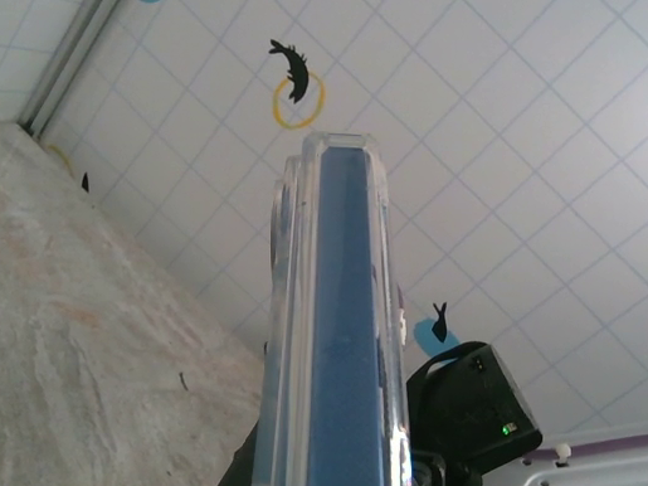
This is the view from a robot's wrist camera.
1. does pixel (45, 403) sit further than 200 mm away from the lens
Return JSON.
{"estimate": true}
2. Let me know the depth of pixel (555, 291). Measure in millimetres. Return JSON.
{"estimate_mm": 667}
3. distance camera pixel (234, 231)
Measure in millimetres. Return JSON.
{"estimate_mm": 742}
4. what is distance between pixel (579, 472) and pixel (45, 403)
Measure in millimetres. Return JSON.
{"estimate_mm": 437}
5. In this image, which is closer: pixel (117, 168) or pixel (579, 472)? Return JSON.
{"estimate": "pixel (579, 472)"}
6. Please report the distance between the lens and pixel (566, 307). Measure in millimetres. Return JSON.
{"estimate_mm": 669}
